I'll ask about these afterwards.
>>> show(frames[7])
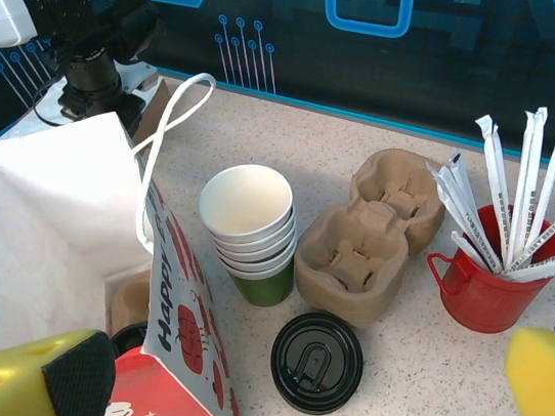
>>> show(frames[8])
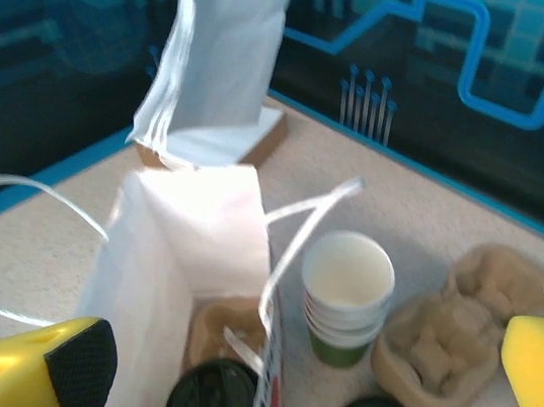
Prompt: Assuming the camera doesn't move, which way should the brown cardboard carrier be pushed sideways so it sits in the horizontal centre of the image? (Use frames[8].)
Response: left

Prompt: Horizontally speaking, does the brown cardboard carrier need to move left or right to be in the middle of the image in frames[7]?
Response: left

